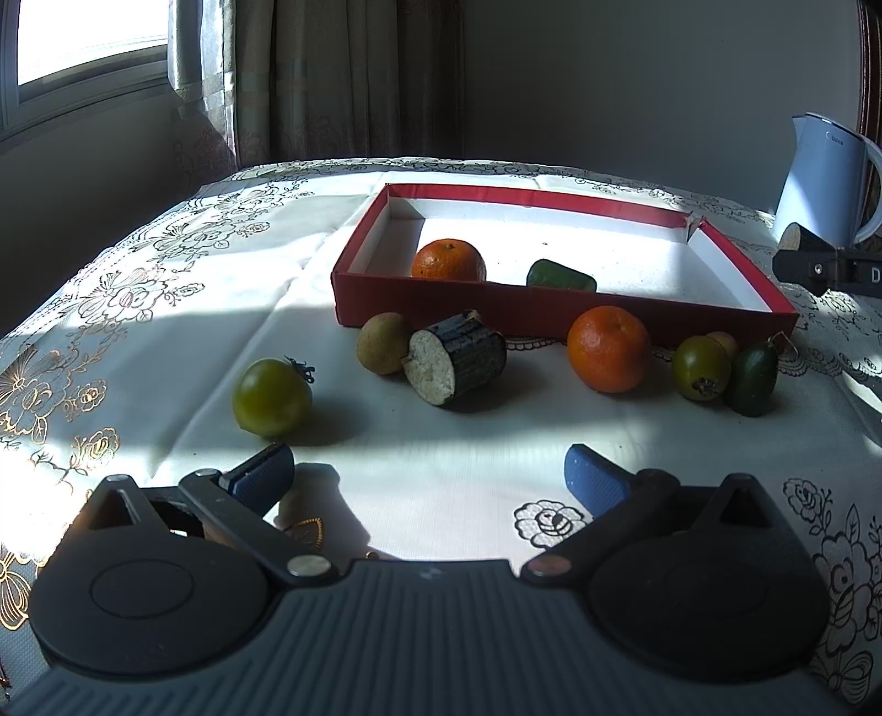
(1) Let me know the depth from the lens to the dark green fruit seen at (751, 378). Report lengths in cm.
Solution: 16.6
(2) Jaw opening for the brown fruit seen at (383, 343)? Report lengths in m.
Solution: 0.024
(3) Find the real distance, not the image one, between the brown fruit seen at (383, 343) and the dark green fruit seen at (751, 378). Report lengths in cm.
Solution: 19.2
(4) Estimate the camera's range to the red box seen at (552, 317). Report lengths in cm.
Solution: 21.2
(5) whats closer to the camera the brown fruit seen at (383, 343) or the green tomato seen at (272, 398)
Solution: green tomato
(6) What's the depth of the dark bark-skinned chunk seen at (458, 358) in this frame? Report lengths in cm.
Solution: 17.0
